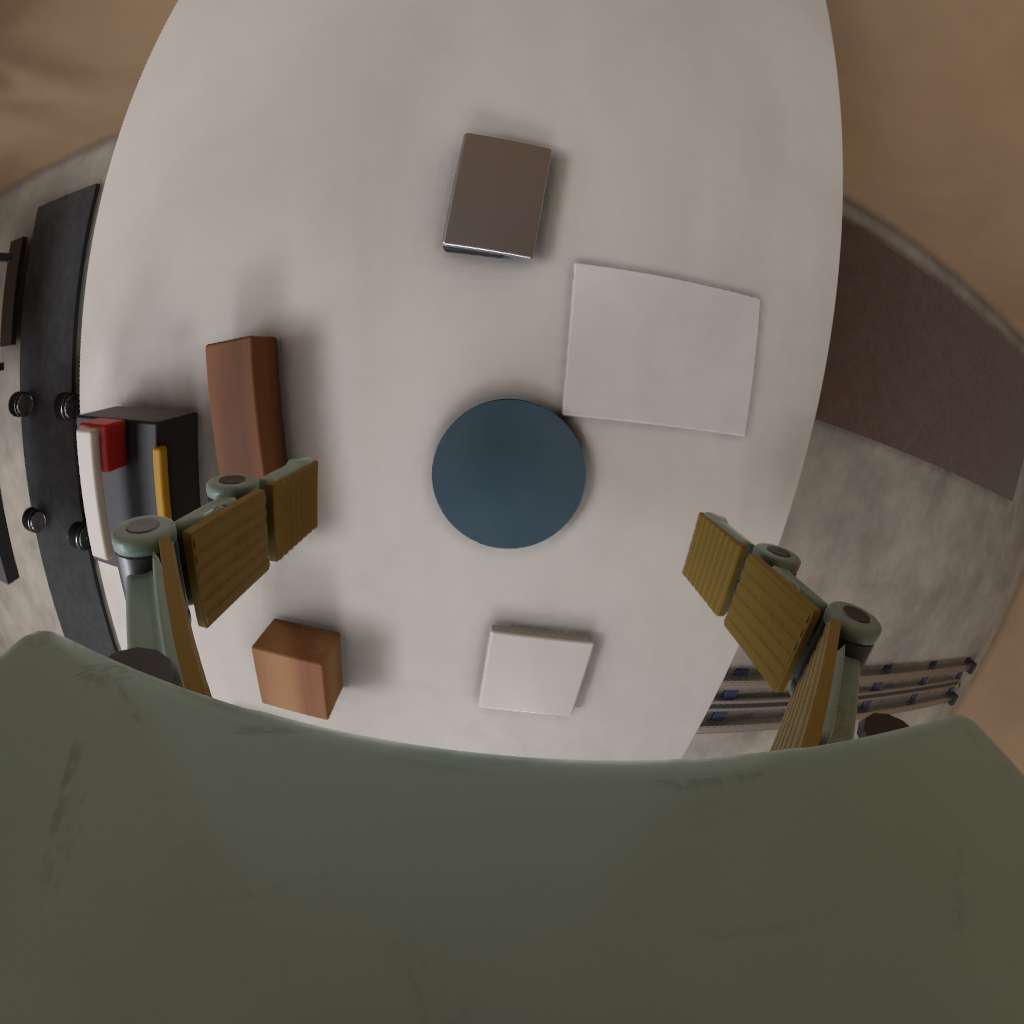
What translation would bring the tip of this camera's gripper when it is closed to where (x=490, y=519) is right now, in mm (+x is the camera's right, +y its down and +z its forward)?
(-11, 1, 69)

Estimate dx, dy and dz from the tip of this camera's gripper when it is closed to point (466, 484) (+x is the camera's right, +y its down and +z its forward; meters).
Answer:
(-0.024, -0.019, 0.062)

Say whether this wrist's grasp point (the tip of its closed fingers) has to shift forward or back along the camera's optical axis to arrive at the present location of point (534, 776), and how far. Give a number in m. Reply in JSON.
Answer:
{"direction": "back", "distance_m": 0.171}

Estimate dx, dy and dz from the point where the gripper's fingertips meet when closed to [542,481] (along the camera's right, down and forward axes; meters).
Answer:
(0.020, -0.021, 0.061)

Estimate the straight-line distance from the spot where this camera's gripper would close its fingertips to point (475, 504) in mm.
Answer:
69

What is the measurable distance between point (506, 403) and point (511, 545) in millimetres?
86

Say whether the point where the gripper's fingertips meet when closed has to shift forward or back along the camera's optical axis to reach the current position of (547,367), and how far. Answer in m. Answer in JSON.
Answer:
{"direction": "forward", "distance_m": 0.047}

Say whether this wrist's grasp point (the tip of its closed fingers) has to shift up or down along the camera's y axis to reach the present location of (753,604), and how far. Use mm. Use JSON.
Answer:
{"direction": "down", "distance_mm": 30}

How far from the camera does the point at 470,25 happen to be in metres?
0.167

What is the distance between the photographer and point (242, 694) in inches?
12.89

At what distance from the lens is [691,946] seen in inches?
0.62

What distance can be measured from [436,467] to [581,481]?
8.5 centimetres

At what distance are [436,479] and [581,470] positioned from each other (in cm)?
8.5

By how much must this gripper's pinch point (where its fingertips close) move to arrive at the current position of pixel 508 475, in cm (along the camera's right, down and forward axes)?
(0.0, -2.4, 6.0)

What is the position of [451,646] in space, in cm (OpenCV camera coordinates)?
(-4.3, 9.5, 30.7)

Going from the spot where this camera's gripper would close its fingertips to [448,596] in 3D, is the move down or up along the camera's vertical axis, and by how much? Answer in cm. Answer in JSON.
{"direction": "down", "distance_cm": 5.3}

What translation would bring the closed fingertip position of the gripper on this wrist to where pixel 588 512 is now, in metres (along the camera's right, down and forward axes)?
(0.049, -0.003, 0.075)

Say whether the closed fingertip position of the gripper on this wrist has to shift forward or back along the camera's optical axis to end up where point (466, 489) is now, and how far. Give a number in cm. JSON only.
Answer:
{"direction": "forward", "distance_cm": 6.3}

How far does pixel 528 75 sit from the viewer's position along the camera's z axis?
0.184 m

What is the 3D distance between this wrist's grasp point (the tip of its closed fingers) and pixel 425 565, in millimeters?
106
